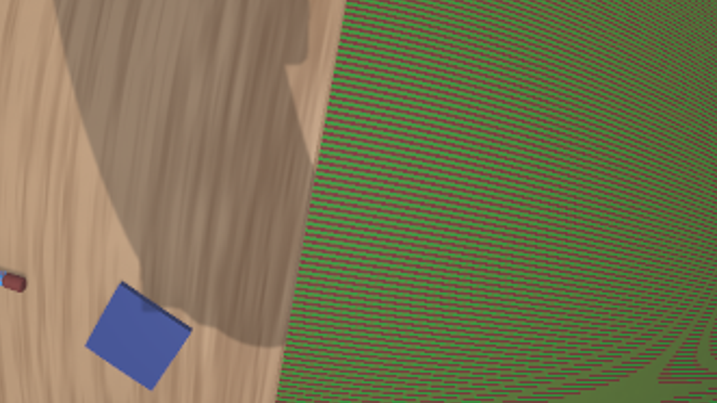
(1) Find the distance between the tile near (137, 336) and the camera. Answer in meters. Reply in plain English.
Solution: The camera is 0.214 meters from the tile near (137, 336).
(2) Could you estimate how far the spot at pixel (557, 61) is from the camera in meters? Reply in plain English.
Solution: The spot at pixel (557, 61) sits about 1.147 meters away.
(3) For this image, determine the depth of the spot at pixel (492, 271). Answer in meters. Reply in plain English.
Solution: The spot at pixel (492, 271) sits about 1.195 meters away.
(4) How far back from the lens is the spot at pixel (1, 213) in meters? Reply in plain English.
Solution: Looks like 0.199 meters.
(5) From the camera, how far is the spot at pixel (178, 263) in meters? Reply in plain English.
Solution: It's 0.218 meters away.
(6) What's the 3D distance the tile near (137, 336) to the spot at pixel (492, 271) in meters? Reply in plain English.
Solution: Approximately 1.097 meters.
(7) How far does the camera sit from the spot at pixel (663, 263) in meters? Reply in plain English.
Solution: 1.291 meters or so.
